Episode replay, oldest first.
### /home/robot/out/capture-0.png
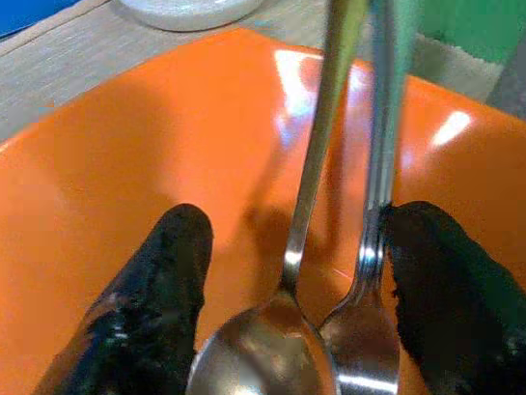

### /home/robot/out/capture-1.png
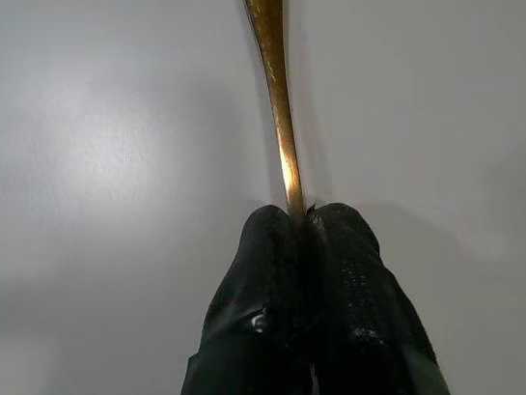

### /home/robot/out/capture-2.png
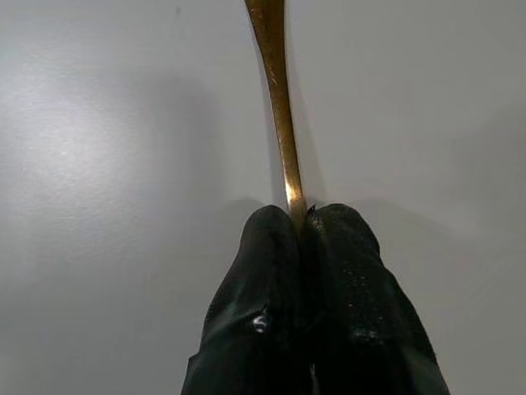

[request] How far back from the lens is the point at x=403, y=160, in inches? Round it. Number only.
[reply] 5
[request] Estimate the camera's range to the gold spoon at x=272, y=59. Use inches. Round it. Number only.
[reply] 4
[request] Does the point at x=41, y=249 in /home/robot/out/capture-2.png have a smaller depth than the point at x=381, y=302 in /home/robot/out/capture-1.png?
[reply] no
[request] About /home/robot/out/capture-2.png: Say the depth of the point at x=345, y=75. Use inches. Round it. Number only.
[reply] 5
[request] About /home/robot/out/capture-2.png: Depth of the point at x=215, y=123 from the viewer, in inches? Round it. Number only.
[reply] 4
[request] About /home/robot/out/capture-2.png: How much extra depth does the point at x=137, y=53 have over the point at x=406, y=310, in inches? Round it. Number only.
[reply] 2
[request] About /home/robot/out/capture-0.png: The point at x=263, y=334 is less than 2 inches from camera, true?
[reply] no
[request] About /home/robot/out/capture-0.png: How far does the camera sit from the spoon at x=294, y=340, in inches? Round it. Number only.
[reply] 4
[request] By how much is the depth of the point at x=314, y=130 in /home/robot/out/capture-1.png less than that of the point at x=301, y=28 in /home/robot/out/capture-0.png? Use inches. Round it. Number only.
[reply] 5
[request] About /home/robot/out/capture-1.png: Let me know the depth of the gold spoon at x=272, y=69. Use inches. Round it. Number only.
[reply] 4
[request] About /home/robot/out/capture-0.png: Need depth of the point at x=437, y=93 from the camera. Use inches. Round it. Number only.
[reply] 4
